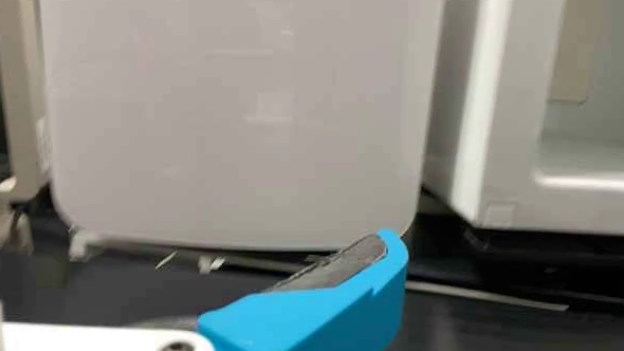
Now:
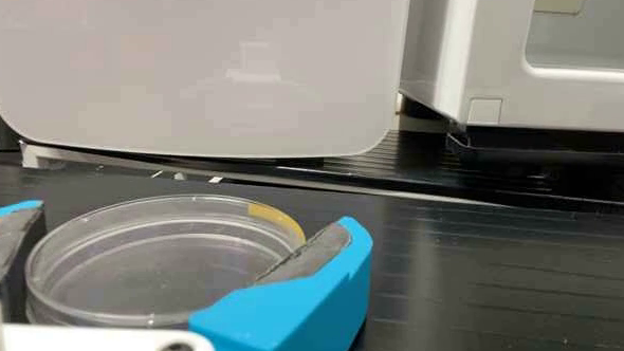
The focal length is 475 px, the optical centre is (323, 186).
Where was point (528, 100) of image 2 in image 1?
[539, 206]
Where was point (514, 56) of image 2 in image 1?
[527, 167]
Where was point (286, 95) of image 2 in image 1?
[318, 195]
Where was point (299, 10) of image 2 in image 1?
[333, 124]
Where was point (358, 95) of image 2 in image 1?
[383, 197]
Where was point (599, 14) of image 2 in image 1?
[604, 105]
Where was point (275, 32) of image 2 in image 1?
[311, 142]
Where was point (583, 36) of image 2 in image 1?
[589, 125]
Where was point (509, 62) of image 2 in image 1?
[521, 173]
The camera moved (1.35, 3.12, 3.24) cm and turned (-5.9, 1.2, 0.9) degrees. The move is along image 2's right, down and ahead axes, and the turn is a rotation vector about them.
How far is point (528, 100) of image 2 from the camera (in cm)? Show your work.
In image 1: (539, 206)
Lens distortion: small
With the camera's turn undone = (539, 206) rotated by (5.9, -1.2, -0.9) degrees = (527, 154)
Parallax in y = 154 - 100 = 54 px
Pixels from centre = 154 - 186 = -32 px
Depth = (focal length * move down - pixels from centre * move ahead) / parallax = (475 * 3.12 - (-32) * 3.24) / 54 = (1482 - (-103.68)) / 54 = 1585.68 / 54 = 29.4 cm
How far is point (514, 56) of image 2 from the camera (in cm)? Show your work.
In image 1: (527, 167)
Lens distortion: small
With the camera's turn undone = (527, 167) rotated by (5.9, -1.2, -0.9) degrees = (517, 115)
Parallax in y = 115 - 56 = 59 px
Pixels from centre = 115 - 186 = -71 px
Depth = (focal length * move down - pixels from centre * move ahead) / parallax = (475 * 3.12 - (-71) * 3.24) / 59 = (1482 - (-230.04)) / 59 = 1712.04 / 59 = 29.0 cm
